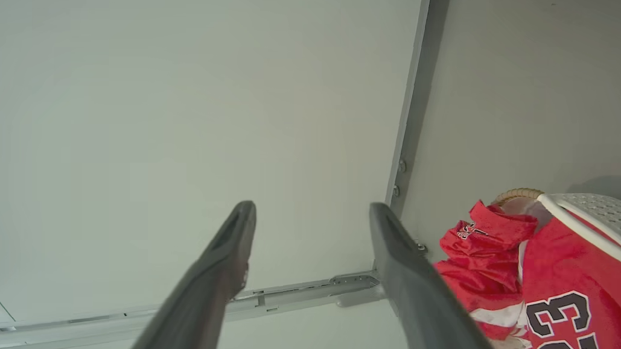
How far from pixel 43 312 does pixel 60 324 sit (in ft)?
0.233

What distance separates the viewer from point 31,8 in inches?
20.30

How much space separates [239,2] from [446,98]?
1.665 feet

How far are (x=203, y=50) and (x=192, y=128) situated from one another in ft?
0.579

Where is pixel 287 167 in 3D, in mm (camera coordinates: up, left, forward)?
(19, 61, 788)

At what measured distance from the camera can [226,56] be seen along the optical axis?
0.635 m

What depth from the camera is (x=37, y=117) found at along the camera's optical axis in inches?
23.51

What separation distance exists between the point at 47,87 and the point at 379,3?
711mm

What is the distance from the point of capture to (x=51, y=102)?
1.942 feet

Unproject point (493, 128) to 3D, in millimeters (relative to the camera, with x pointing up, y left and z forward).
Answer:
(91, -358, 589)

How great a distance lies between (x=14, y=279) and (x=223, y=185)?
663mm

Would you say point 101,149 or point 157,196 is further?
point 157,196

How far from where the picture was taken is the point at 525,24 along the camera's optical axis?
505mm

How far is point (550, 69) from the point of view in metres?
0.469

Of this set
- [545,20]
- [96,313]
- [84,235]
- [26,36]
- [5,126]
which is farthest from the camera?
[96,313]

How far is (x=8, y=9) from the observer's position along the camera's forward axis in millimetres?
507

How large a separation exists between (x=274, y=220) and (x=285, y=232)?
6.0cm

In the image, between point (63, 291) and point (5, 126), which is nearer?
point (5, 126)

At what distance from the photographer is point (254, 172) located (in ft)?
2.548

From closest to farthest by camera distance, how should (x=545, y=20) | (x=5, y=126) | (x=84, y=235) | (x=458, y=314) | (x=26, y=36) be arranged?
1. (x=458, y=314)
2. (x=545, y=20)
3. (x=26, y=36)
4. (x=5, y=126)
5. (x=84, y=235)

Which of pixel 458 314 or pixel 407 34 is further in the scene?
pixel 407 34

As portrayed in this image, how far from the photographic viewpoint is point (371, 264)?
1040mm

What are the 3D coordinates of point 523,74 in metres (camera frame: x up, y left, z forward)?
(0.172, -0.366, 0.516)
